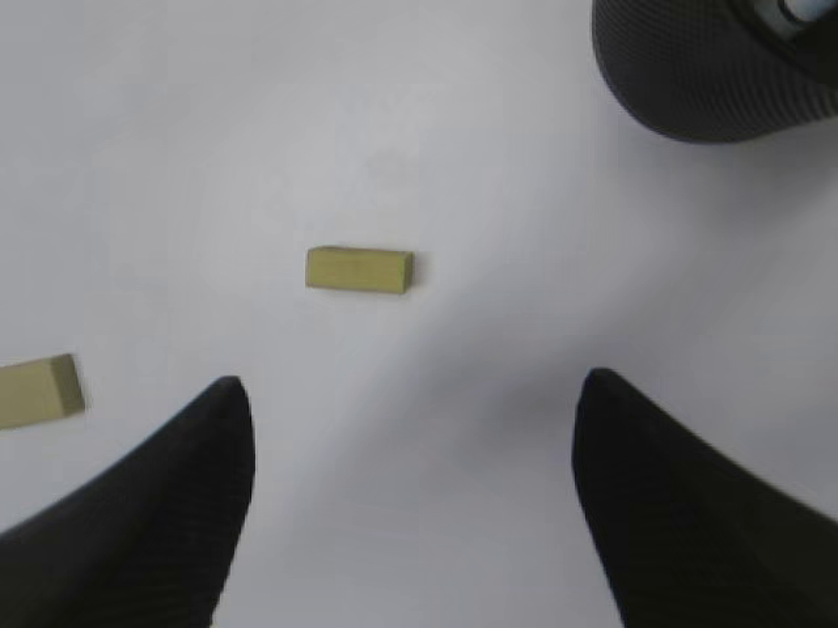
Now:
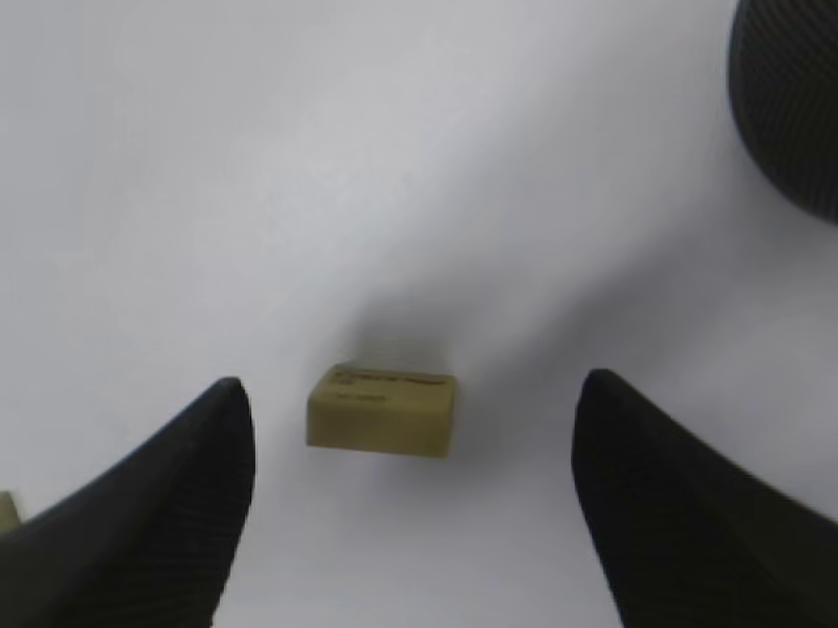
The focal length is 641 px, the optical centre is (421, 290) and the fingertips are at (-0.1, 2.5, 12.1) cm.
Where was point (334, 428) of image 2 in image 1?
[324, 275]
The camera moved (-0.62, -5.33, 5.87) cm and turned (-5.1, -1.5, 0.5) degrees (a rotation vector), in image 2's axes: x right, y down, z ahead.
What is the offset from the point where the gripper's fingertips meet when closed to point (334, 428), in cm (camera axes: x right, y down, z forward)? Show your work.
Same point in image 1: (324, 275)
Lens distortion: small
Without the rotation = (324, 275) rotated by (5.1, 1.5, -0.5) degrees = (340, 219)
Disparity in y = 219 - 428 = -209 px
Pixels from centre = 219 - 290 = -71 px
Depth = (focal length · move down - pixels from centre · move ahead) / disparity = (641 · (-5.33) - (-71) · 5.87) / (-209) = (-3416.53 - (-416.77)) / (-209) = -2999.76 / (-209) = 14.4 cm
Right of the camera = (x - centre x) · depth / focal length = (334 - 421) · 14.4 / 641 = -2.0 cm
Down from the camera = (y - centre y) · depth / focal length = (428 - 290) · 14.4 / 641 = 3.1 cm
Offset = (right, down, depth) - fingertips = (-2.0, 3.1, 14.4) - (-0.1, 2.5, 12.1) = (-1.9, 0.6, 2.3) cm
Between the fingers? no
